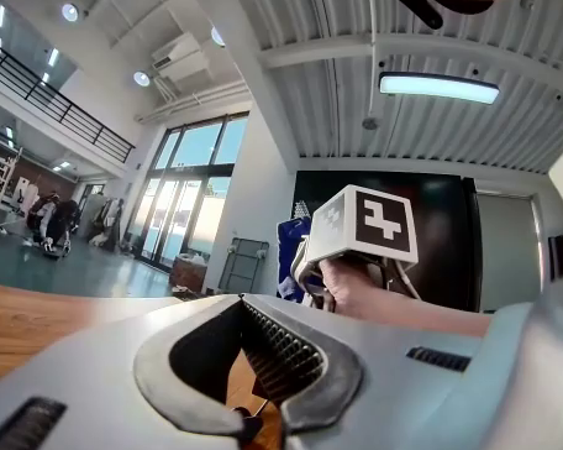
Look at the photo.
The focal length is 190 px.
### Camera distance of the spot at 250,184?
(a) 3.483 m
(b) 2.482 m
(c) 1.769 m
(a) 3.483 m

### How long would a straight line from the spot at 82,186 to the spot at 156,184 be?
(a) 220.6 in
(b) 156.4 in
(b) 156.4 in

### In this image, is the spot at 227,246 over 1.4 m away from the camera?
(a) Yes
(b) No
(a) Yes

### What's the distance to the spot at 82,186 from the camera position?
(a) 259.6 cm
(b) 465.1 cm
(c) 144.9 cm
(b) 465.1 cm

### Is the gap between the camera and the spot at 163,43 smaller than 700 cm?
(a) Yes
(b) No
(a) Yes

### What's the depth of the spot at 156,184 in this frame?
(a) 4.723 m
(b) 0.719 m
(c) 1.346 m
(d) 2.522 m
(a) 4.723 m

